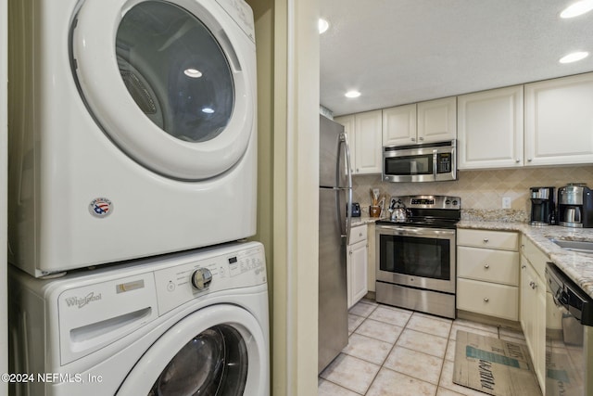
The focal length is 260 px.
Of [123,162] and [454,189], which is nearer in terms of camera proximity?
[123,162]

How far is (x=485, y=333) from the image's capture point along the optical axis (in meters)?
2.27

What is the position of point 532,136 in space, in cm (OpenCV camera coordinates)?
(215, -56, 239)

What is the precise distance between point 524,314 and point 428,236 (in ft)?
2.96

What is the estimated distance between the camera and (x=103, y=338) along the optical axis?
486 mm

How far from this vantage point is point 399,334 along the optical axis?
2.25 meters

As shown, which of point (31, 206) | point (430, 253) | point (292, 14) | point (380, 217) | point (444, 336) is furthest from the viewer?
point (380, 217)

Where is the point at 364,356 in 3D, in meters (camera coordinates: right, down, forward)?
(0.50, 1.17, 1.94)

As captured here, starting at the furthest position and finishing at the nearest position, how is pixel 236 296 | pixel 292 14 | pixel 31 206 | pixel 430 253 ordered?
pixel 430 253 > pixel 292 14 > pixel 236 296 > pixel 31 206

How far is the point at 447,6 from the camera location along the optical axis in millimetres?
1480

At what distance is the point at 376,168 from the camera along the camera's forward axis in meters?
3.18

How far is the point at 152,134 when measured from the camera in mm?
578

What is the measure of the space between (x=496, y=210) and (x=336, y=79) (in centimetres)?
216

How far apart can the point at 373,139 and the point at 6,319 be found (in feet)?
10.7

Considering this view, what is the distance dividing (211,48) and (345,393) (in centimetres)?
190

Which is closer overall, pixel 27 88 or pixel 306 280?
pixel 27 88

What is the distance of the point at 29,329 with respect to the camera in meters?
0.48

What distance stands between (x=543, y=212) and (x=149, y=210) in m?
3.21

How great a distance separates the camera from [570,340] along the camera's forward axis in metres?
0.96

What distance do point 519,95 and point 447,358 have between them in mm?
2384

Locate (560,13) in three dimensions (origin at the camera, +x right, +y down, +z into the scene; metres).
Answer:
(1.52, -1.06, 1.51)

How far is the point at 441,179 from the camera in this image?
274cm

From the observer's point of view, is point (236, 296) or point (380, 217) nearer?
point (236, 296)
